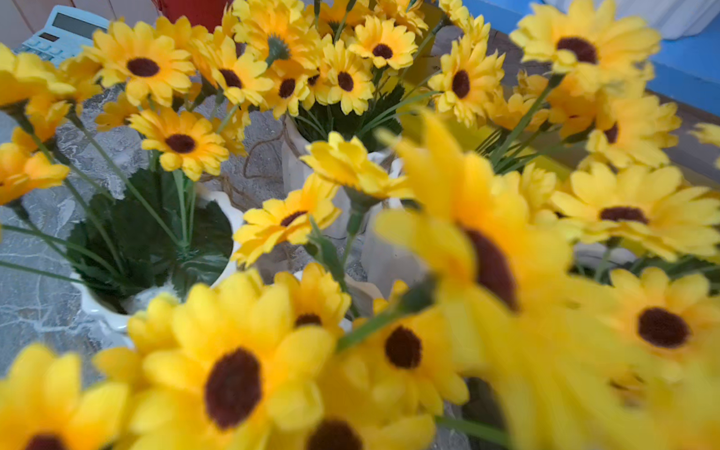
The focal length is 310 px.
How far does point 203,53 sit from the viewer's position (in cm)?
12.1

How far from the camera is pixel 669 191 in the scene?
111 millimetres

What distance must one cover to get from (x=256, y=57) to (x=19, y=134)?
0.100 meters

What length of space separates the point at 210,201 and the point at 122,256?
0.051m

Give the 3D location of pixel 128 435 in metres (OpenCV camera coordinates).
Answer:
(-0.041, 0.035, 0.049)

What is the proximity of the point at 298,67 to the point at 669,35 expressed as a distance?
0.207m

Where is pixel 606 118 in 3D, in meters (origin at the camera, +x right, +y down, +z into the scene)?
(0.089, -0.036, 0.127)

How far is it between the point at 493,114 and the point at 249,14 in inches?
5.00

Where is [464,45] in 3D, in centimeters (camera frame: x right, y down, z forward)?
(4.8, -7.9, 15.3)

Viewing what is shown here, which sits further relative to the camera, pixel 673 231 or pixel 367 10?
pixel 367 10

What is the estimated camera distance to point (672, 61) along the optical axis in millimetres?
193

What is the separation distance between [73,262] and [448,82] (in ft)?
0.633

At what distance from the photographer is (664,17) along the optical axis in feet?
0.632

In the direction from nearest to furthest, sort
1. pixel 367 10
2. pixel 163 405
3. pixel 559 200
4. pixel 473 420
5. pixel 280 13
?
pixel 163 405 < pixel 473 420 < pixel 559 200 < pixel 280 13 < pixel 367 10

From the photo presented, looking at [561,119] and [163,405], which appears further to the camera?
[561,119]

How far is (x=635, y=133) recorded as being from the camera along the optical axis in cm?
12.4

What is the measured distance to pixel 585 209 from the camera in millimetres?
114

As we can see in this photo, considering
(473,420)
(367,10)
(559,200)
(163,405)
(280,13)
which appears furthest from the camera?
(367,10)

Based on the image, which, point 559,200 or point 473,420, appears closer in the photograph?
point 473,420

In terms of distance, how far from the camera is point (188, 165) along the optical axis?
0.115 m

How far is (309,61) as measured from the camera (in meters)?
0.150

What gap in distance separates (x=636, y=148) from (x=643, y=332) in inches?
2.31

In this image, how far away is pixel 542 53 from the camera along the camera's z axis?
10.6 centimetres
